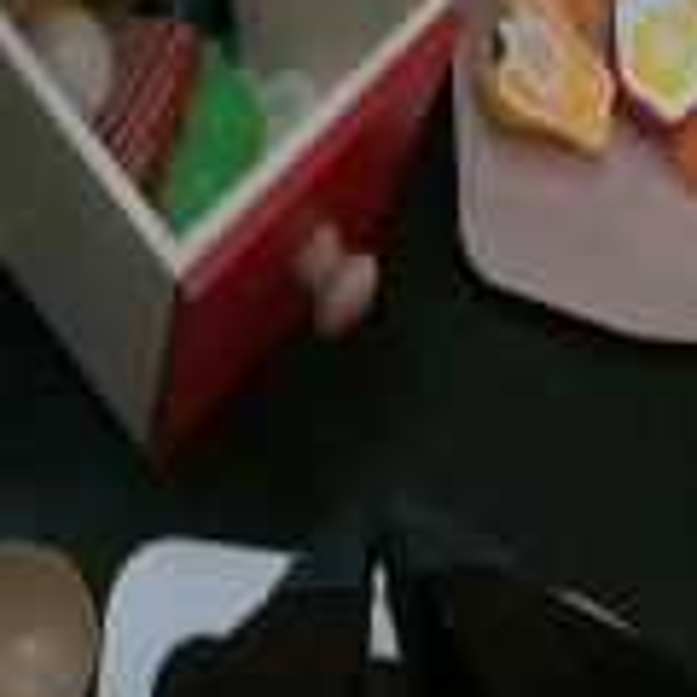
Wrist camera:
Nearer to camera: pixel (415, 235), or the open drawer seen at (188, 107)?
=> In the comparison between pixel (415, 235) and the open drawer seen at (188, 107), the closer to the camera is the open drawer seen at (188, 107).
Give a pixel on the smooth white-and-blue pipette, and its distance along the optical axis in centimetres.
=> This photo doesn't show any smooth white-and-blue pipette.
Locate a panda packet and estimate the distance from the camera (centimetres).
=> I can't spot any panda packet.
Which one is more distant from the lens: the pink tray seen at (624, 241) or pixel (508, 519)?
=> Between the pink tray seen at (624, 241) and pixel (508, 519), the one lying at greater depth is the pink tray seen at (624, 241).
